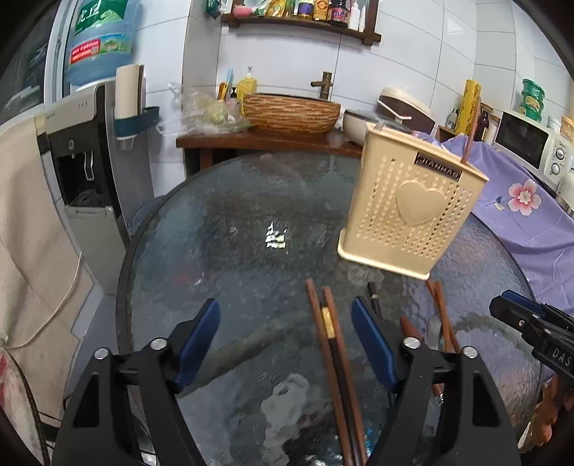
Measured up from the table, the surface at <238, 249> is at 0 centimetres.
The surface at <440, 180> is 13 centimetres above the table.
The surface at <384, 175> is 12 centimetres above the table.
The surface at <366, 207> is 8 centimetres above the table.
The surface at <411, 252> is 4 centimetres above the table.
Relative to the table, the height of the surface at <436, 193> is 12 centimetres.
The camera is 18 centimetres above the table.
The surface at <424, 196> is 11 centimetres above the table.
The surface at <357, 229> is 5 centimetres above the table.
